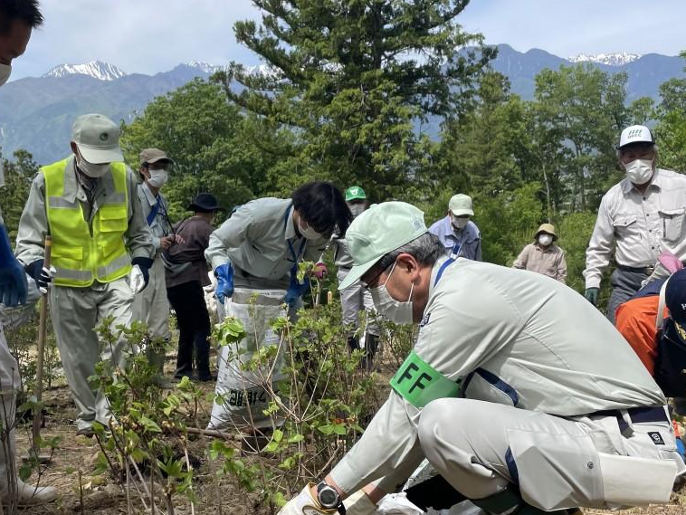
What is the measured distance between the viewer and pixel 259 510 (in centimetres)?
299

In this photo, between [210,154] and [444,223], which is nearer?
[444,223]

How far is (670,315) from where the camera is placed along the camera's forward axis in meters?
3.53

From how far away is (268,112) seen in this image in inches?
916

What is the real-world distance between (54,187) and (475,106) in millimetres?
21713

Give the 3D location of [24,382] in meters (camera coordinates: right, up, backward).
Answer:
(-2.42, -0.95, -5.52)

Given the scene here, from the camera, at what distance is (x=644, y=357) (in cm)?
379

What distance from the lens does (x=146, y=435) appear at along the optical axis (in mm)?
2013

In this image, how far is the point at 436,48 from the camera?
2259cm

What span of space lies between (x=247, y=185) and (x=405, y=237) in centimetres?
3551

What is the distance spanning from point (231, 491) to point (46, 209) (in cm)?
220

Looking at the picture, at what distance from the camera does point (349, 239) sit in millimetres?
2783

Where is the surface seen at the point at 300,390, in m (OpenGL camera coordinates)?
(-0.18, -0.56, -3.13)

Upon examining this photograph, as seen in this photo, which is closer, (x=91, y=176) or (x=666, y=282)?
(x=666, y=282)

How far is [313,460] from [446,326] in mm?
1031

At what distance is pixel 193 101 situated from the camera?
39670mm

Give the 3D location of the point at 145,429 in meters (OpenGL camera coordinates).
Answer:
(-0.54, -0.47, -1.98)

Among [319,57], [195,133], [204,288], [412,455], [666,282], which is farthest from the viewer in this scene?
[195,133]

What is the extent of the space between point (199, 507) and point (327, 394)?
2.62 ft

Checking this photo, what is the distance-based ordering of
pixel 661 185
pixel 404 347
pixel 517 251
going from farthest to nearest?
pixel 517 251, pixel 661 185, pixel 404 347

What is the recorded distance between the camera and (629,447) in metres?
2.48

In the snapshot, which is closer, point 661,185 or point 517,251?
point 661,185

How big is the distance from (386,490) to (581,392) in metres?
0.74
